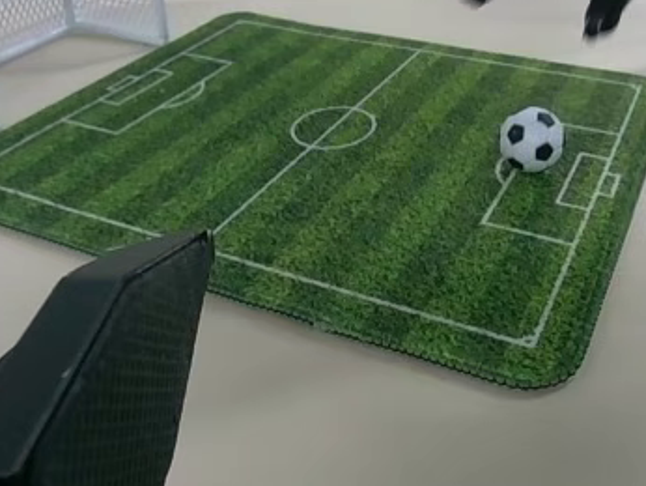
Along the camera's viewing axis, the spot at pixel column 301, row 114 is 12 inches out.
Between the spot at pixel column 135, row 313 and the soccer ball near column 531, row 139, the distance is 8 inches.
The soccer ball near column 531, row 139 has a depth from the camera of 10 inches.
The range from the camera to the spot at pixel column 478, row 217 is 9 inches.
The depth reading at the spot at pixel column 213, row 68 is 13 inches.
